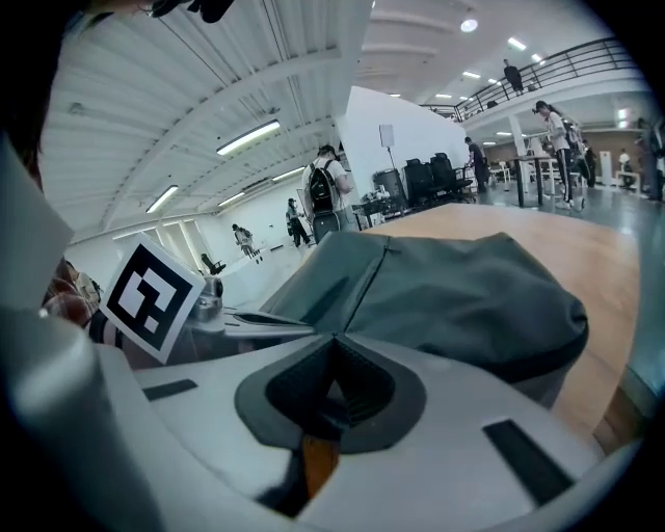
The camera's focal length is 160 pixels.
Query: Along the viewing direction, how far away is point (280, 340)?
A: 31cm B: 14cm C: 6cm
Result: B
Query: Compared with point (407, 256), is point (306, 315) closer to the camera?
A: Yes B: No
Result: A
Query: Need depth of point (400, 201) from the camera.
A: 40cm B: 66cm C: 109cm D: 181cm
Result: D
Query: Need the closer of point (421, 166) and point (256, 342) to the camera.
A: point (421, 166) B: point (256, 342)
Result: B
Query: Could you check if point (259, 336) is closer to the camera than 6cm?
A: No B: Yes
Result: A
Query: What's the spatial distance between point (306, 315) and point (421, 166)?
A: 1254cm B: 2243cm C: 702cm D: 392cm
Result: D
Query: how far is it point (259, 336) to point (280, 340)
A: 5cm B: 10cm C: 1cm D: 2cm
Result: D
